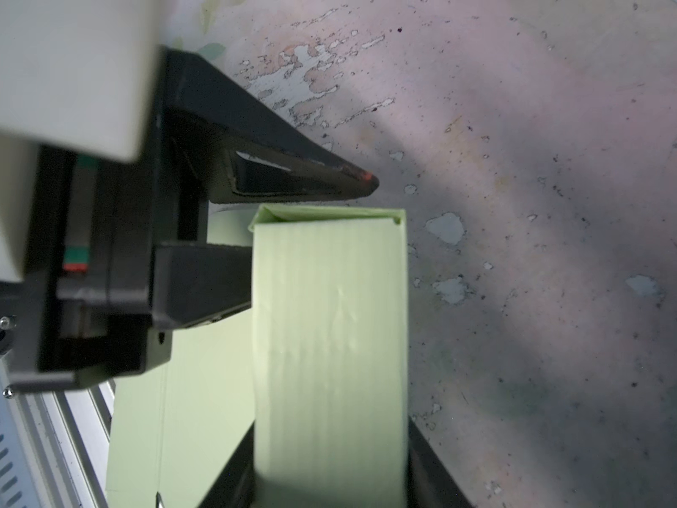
In this picture, how far from the camera is point (328, 405) in meters? Answer: 0.067 m from the camera.
distance camera point (279, 452)
In meters, please. Answer: I'd estimate 0.066 m.
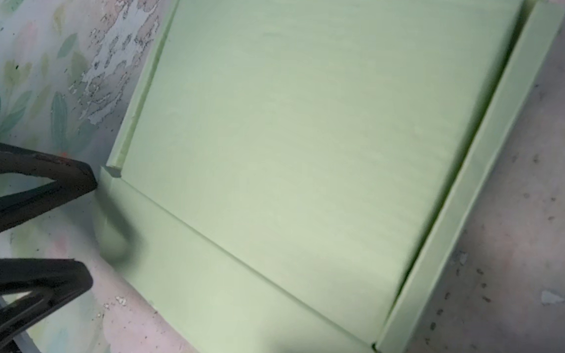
In this picture, how far from the camera is point (136, 136) in meters? Answer: 0.171 m from the camera.
distance camera point (549, 157)
In meters, please. Answer: I'd estimate 0.111 m.
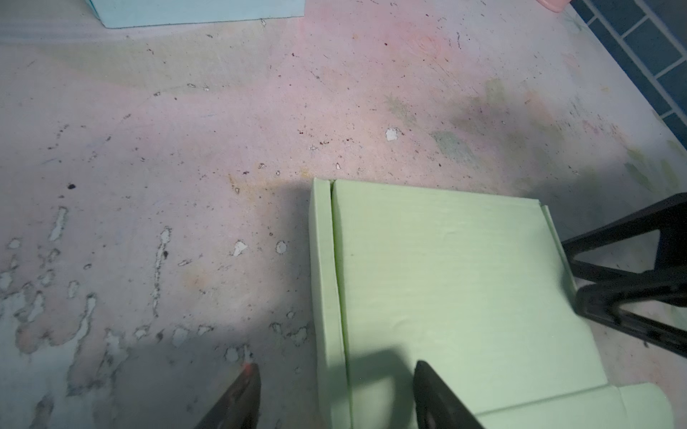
In this picture, how far from the camera is point (234, 338) in meters? Answer: 0.117 m from the camera.
distance camera point (360, 154)
In meters, please. Answer: I'd estimate 0.192 m.
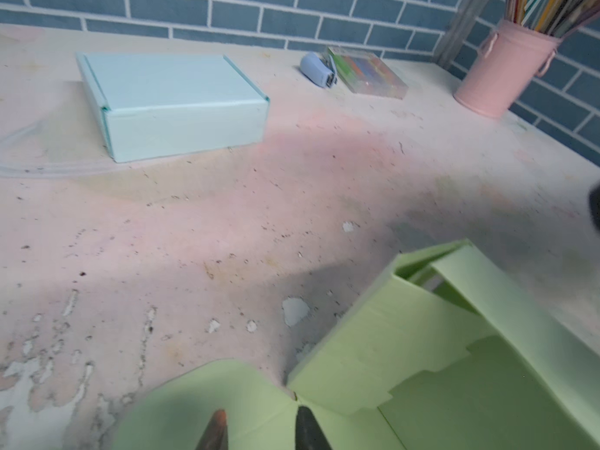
In this picture, how far from the camera is point (360, 323) in meters? Answer: 0.111 m from the camera.
distance camera point (33, 219)
In meters, please. Answer: I'd estimate 0.178 m.
